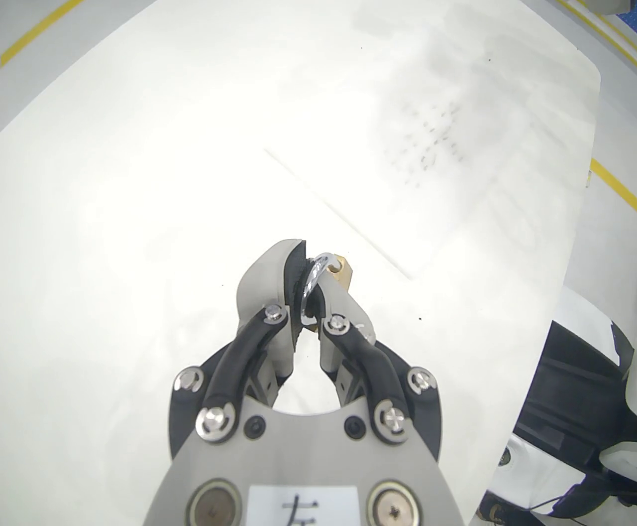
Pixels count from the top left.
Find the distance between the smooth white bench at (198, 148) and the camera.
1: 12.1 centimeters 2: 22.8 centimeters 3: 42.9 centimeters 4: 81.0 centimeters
2
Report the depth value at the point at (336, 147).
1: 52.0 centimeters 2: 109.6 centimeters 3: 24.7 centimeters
3
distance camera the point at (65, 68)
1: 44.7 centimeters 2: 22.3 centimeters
2
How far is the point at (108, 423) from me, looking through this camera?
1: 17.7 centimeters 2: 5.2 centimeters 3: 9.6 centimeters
1
